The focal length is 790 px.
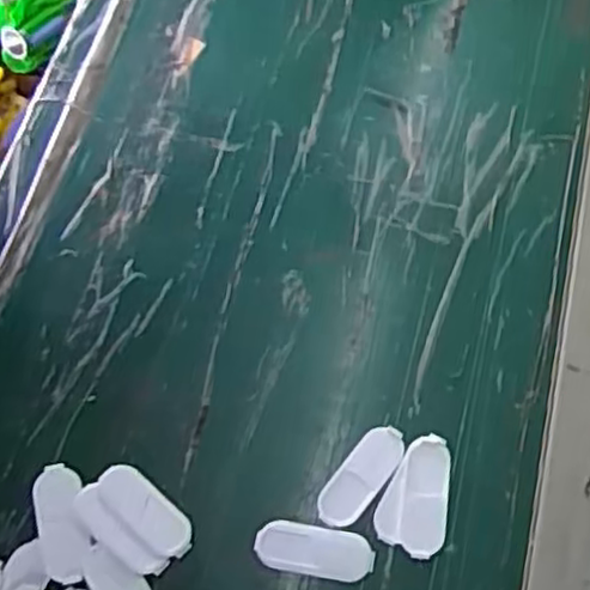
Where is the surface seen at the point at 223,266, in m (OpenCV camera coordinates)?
(-0.035, -0.014, 0.405)

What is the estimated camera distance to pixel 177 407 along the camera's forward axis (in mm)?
378

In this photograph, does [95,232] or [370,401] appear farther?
[95,232]

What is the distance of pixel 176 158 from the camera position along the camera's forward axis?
43.4 centimetres

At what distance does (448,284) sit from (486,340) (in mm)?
34

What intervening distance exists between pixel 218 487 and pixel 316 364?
0.235 ft

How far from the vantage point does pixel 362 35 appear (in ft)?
1.487

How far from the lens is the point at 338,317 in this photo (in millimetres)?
388

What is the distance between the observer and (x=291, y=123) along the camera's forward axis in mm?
434

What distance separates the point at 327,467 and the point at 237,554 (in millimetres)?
53

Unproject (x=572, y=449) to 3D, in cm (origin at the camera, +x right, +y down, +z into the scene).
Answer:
(12.7, 7.1, 35.2)

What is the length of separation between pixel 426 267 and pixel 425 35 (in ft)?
0.484

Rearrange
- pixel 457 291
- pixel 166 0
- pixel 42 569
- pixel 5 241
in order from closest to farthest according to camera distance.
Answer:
pixel 42 569 → pixel 457 291 → pixel 5 241 → pixel 166 0

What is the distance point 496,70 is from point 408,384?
19.0cm

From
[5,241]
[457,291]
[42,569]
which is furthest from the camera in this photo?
[5,241]

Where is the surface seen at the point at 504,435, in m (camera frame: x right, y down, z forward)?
(0.096, 0.064, 0.355)

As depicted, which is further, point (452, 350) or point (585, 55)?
point (585, 55)

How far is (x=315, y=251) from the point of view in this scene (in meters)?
0.402

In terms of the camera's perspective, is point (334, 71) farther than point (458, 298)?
Yes

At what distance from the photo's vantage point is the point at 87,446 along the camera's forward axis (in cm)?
37.5

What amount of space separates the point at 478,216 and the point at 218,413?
163 millimetres

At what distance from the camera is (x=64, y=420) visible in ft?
1.253

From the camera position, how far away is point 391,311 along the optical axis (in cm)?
38.6
